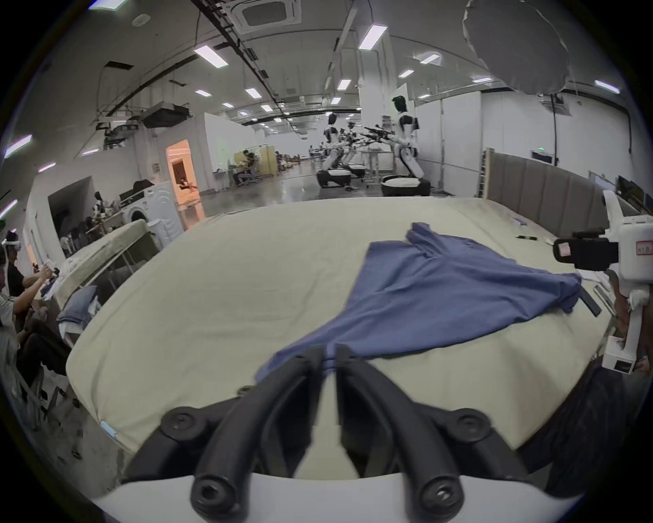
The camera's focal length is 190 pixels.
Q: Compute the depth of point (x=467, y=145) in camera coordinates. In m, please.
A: 2.04 m
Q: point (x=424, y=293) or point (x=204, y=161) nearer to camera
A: Point (x=424, y=293)
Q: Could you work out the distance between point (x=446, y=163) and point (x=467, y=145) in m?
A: 0.67 m
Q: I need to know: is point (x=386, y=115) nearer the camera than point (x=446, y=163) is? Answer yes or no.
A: No
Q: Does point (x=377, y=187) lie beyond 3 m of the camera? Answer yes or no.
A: Yes
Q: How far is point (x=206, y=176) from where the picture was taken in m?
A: 5.60 m
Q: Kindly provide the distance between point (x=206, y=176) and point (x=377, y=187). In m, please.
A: 5.88 m
